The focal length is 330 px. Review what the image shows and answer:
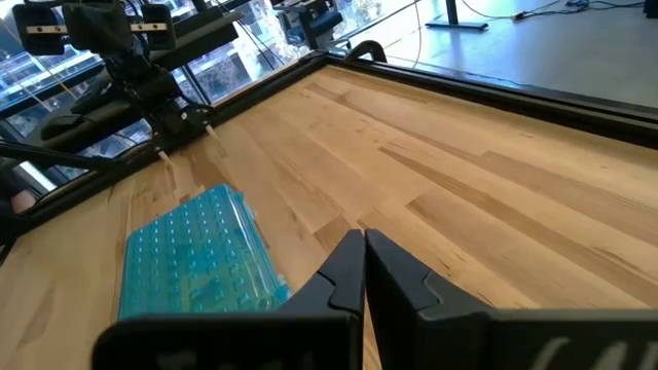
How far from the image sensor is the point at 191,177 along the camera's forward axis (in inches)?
22.48

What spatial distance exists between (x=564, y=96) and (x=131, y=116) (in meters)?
1.02

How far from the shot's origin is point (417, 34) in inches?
131.50

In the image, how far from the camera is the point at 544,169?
1.042 ft

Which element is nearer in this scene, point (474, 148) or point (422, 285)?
point (422, 285)

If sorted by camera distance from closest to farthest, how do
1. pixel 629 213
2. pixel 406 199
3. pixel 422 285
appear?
pixel 422 285, pixel 629 213, pixel 406 199

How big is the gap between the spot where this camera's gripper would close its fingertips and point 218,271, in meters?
0.19

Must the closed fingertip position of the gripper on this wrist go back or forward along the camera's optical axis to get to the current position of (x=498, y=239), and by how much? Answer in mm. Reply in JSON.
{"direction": "forward", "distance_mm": 169}

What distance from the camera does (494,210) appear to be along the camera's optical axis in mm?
303

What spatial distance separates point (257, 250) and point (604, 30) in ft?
9.41

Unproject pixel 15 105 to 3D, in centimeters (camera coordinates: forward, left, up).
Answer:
(285.6, 276.5, 69.1)

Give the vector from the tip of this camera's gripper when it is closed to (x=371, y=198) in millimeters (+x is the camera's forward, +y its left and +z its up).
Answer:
(262, -29, 4)

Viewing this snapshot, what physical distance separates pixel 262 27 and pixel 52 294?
3.61 meters

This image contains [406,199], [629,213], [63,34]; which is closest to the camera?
[629,213]

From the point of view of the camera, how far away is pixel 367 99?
57.4 cm

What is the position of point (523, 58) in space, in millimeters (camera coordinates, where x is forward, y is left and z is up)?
(2283, -1293, 878)

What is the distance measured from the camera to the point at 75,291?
43.0cm

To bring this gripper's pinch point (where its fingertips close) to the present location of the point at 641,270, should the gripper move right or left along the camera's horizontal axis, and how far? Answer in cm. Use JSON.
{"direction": "right", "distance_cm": 19.5}

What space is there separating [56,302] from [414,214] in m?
0.47

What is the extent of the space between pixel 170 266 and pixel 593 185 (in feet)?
1.22

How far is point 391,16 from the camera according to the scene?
3.54 meters

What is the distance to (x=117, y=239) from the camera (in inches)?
19.56

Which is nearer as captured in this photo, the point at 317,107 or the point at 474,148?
the point at 474,148

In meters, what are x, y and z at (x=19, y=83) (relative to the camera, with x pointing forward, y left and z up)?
(2.834, 2.717, 0.871)

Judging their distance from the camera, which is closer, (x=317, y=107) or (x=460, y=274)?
(x=460, y=274)

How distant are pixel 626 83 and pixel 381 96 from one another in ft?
6.14

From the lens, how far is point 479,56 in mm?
2530
